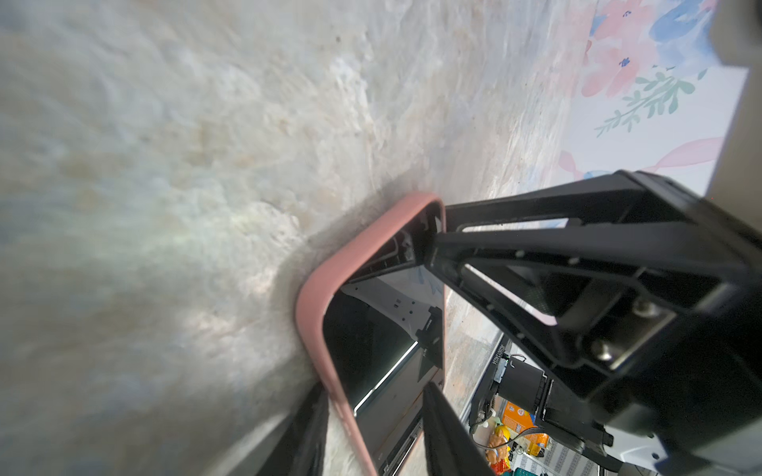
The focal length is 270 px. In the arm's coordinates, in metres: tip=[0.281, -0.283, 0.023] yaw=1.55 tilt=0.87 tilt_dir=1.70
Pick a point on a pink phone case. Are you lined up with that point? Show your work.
Pink phone case: at (334, 271)
Going straight down, the gripper lands at: (362, 391)
Error right in the image: about -0.009 m
Error up in the image: about 0.047 m
Image right, in the arm's axes = (cos(yaw), sin(yaw)) = (cos(1.55), sin(1.55)) = (0.021, 1.000)
Image up, in the arm's axes = (-sin(yaw), cos(yaw)) = (-1.000, 0.021)
Move = error right * image right + error up * image up = -0.009 * (0.021, 1.000) + 0.047 * (-1.000, 0.021) = (-0.047, -0.008) m
Target = tip + move = (0.281, -0.283) + (-0.047, -0.008) = (0.234, -0.291) m
Distance to move = sqrt((-0.047)^2 + (-0.008)^2) = 0.048 m
Lined up (within 0.02 m)? 0.048 >= 0.02, so no
